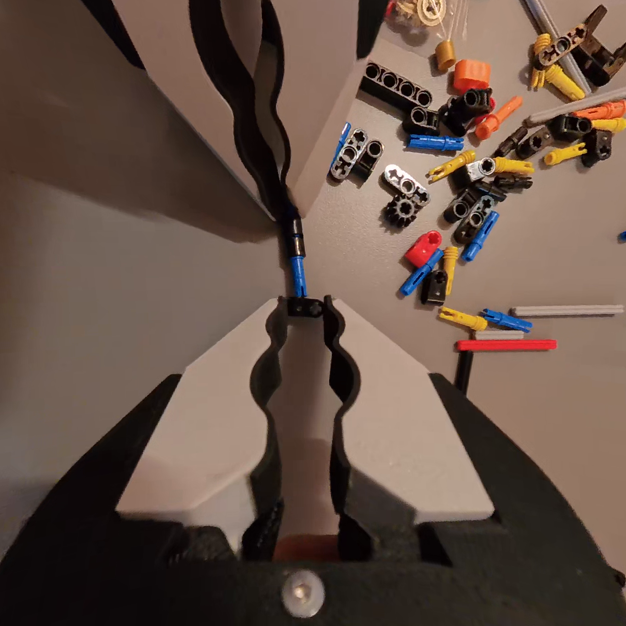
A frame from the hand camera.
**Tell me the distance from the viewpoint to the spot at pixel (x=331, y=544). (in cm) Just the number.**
15.4

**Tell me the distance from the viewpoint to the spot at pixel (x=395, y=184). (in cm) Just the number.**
16.1

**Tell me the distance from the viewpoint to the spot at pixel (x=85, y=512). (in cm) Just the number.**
6.0

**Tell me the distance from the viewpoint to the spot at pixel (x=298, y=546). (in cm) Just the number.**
15.2

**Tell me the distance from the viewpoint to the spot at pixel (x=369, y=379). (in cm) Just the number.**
9.2

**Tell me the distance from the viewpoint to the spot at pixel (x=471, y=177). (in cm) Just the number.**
16.2

